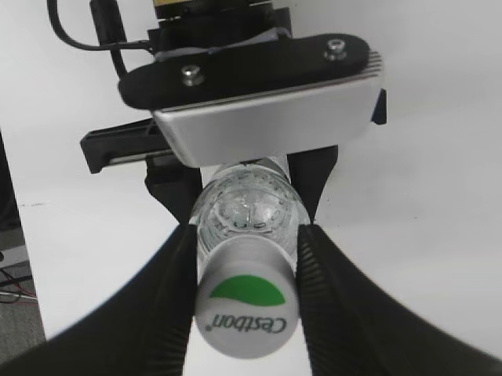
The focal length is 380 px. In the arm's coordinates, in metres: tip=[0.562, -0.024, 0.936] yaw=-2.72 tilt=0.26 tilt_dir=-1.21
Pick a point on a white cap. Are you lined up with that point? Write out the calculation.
White cap: pixel (245, 309)
Where the gripper would land: (249, 254)
Gap right in the image ≈ -0.002 m
Gap up in the image ≈ -0.011 m
Image right, in the arm's axes = (cos(yaw), sin(yaw)) = (cos(-2.72), sin(-2.72)) = (-0.912, -0.409)
Image up, in the arm's axes = (-sin(yaw), cos(yaw)) = (0.409, -0.912)
Move = gap right · image right + gap up · image up = -0.002 · (-0.912, -0.409) + (-0.011) · (0.409, -0.912) = (-0.003, 0.011) m
Goal = tip + move = (0.562, -0.024) + (-0.003, 0.011) = (0.559, -0.013) m
Length of the move = √((-0.003)² + 0.011²) = 0.011 m
Lined up (within 0.02 m)? 0.011 < 0.02, so yes
